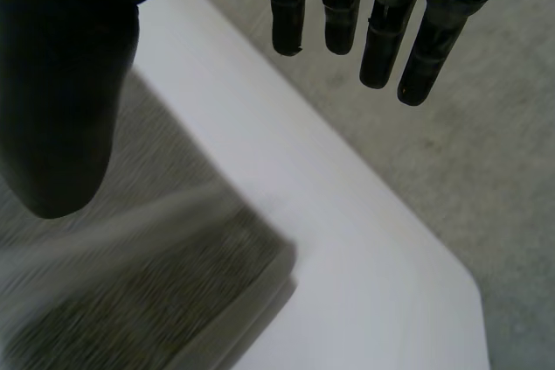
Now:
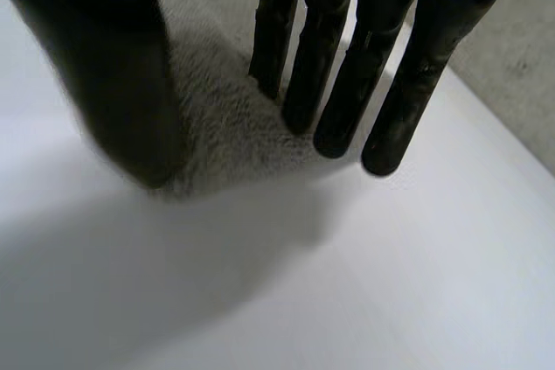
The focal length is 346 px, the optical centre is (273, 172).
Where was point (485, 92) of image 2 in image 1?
[315, 100]
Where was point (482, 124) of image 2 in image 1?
[302, 125]
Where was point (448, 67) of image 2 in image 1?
[285, 80]
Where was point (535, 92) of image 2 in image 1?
[349, 98]
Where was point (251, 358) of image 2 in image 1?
out of view
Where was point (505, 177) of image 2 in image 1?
[305, 165]
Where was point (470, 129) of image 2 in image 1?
[281, 129]
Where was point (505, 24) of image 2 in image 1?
[322, 43]
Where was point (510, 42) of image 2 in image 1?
[327, 58]
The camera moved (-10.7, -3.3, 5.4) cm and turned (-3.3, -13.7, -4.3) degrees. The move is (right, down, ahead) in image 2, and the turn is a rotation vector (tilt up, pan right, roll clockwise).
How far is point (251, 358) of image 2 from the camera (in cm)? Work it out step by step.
Match in image 1: out of view, so can't triangulate
Estimated depth ≈ 11.9 cm
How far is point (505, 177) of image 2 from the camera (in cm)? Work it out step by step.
Match in image 1: (305, 165)
Lens distortion: small
Corrected for the turn = (305, 165) rotated by (3.3, 13.7, 4.3) degrees = (393, 150)
Parallax in x = 393 − 505 = -112 px
Pixels from centre = 393 − 273 = 120 px
Depth = (focal length × move right − pixels from centre × move ahead) ÷ parallax = (346 × (-10.7) − 120 × 5.4) ÷ (-112) = (-3702.2 − 648) ÷ (-112) = -4350.2 ÷ (-112) = 38.8 cm
